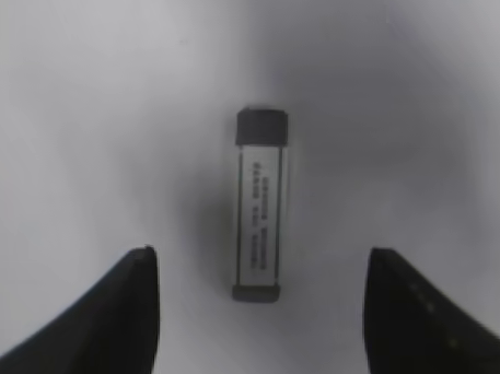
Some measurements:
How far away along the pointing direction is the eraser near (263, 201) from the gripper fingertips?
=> 1.9 inches.
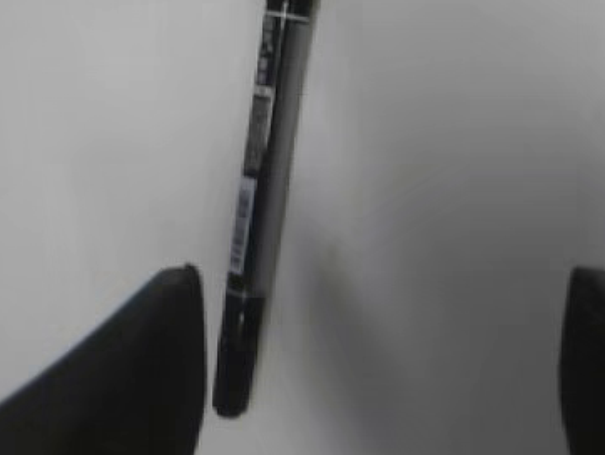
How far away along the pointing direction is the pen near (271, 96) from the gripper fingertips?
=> 2.8 inches.
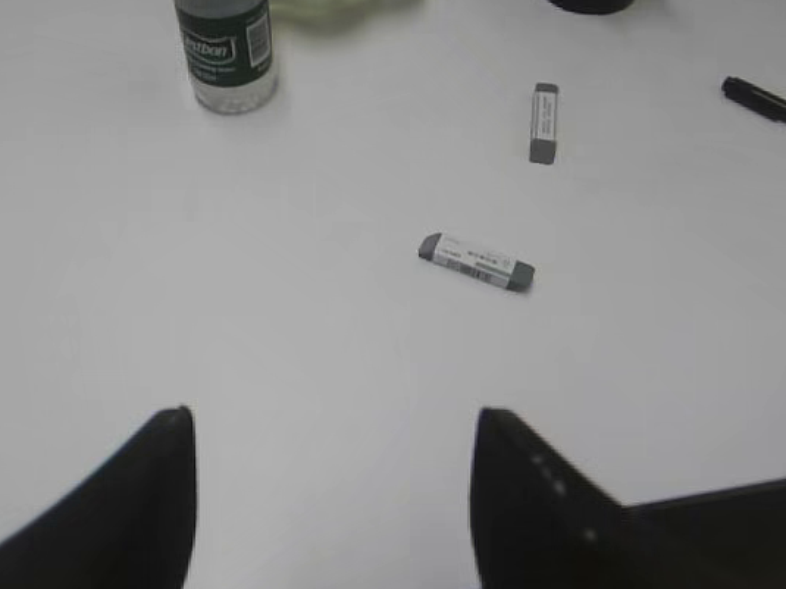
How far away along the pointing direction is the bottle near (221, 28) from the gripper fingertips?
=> 14.1 inches.
